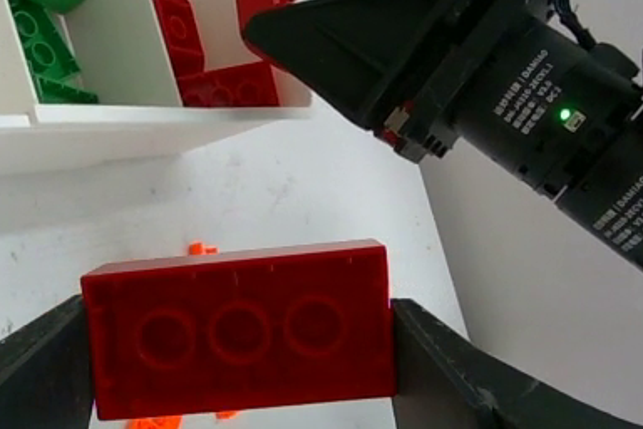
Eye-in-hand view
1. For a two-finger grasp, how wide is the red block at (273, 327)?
Approximately 3.1 centimetres.
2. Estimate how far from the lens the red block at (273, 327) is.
I'd say 12.9 centimetres.
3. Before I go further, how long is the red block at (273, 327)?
It comes to about 6.0 centimetres.
